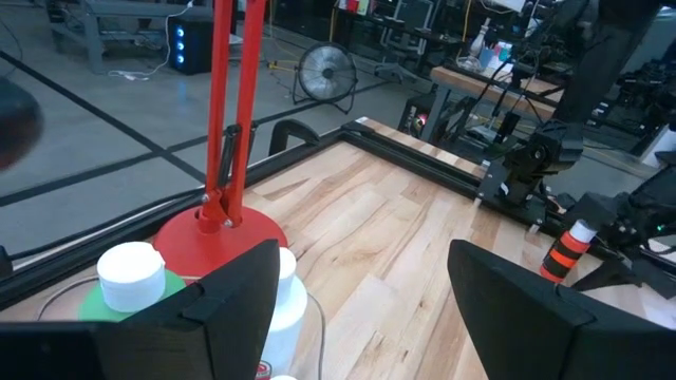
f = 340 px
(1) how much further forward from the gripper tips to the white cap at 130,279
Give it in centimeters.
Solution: approximately 3.5 cm
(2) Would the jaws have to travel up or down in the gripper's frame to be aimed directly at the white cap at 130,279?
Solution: down
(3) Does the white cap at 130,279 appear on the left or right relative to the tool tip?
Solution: left
